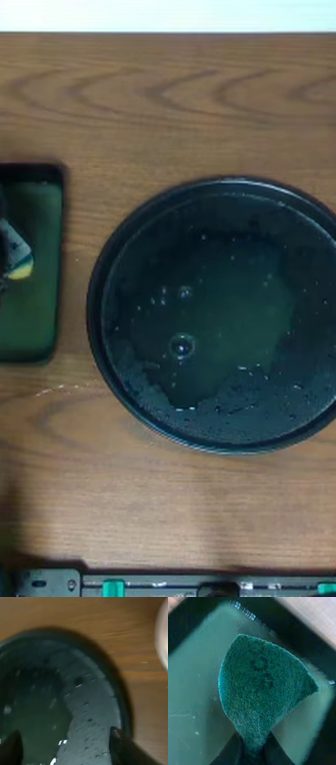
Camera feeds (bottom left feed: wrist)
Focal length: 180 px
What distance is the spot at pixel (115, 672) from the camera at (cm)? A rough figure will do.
about 31 cm
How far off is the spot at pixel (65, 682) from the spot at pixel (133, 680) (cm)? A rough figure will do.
about 11 cm
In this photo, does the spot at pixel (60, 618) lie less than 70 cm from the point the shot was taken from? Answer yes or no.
yes
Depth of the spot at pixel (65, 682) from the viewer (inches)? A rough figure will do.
about 13 in
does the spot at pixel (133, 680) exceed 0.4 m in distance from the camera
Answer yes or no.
no
